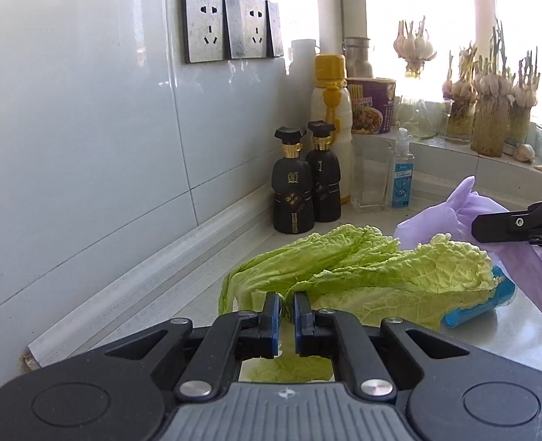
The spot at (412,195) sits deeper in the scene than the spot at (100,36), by 27.6 cm.
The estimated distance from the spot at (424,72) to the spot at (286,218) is 35.0 cm.
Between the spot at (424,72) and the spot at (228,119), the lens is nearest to the spot at (228,119).
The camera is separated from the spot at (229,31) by 28.7 cm.
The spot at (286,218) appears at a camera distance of 41.5 cm.
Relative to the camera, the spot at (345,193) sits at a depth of 46.9 cm.
